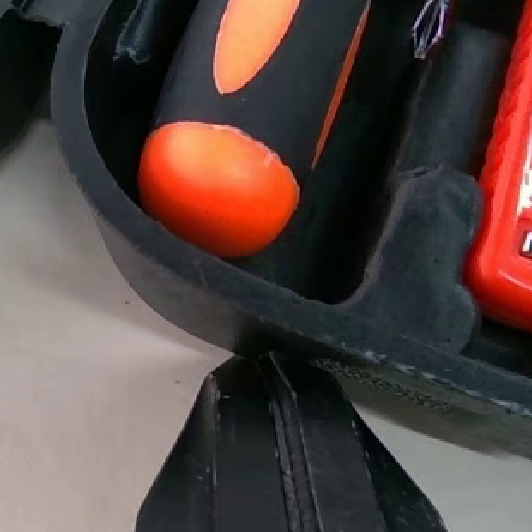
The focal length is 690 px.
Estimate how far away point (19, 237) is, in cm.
10.7
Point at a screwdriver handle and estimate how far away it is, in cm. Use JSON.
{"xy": [266, 55], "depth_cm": 8.6}
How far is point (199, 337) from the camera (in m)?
0.098
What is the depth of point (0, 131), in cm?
10.4
